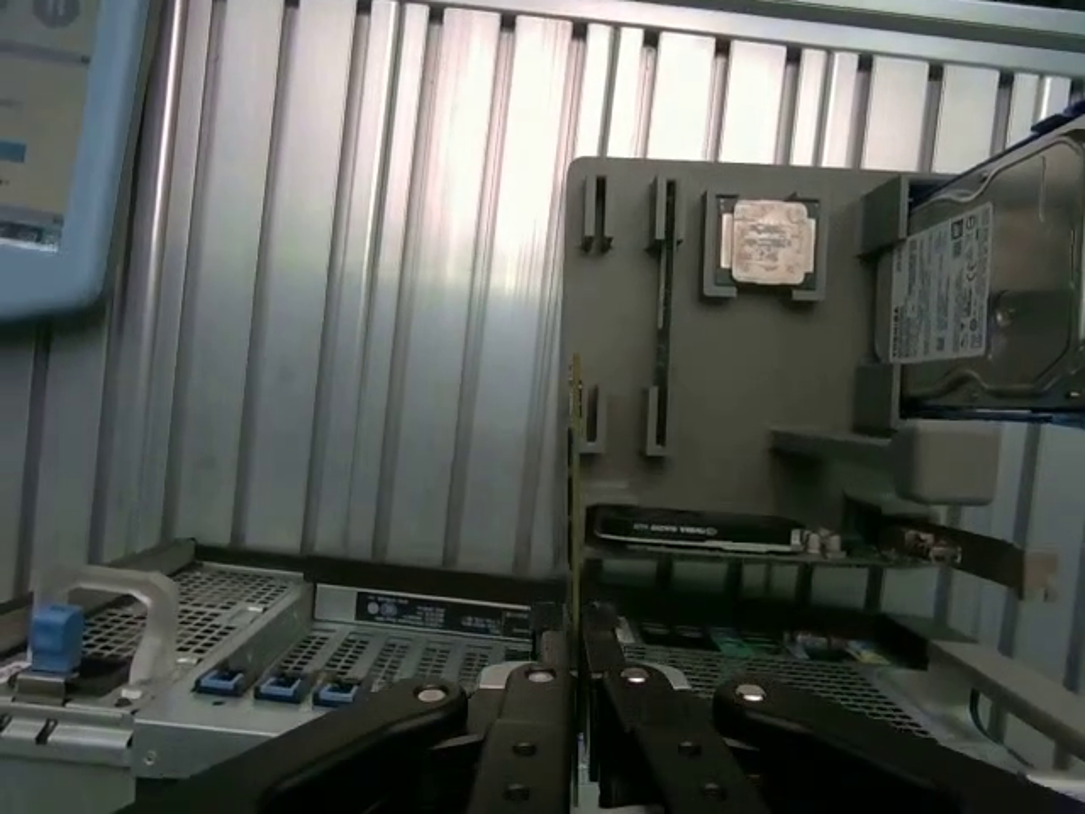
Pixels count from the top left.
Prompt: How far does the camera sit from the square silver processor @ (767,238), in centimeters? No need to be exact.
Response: ~34 cm

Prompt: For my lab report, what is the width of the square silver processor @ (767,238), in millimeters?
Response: ~49 mm

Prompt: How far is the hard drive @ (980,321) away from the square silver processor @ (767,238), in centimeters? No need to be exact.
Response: ~11 cm

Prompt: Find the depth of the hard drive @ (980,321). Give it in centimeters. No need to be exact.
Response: ~27 cm

